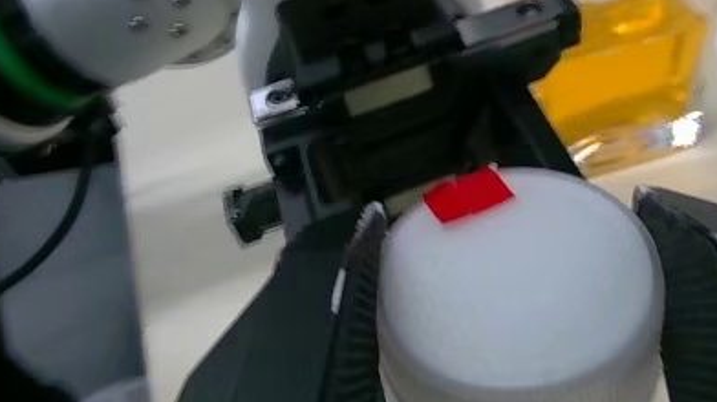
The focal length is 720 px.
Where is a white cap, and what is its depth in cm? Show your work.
Location: (522, 306)
Endpoints: (379, 327), (659, 327)
Size in the image = 659 - 379 = 280 px
True size ≈ 3.3 cm
Distance from the camera = focal length × true size / size in the image = 720 × 3.3 / 280 = 8.5 cm
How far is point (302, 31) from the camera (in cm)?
14.8
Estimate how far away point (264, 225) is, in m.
0.161
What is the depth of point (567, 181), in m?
0.099
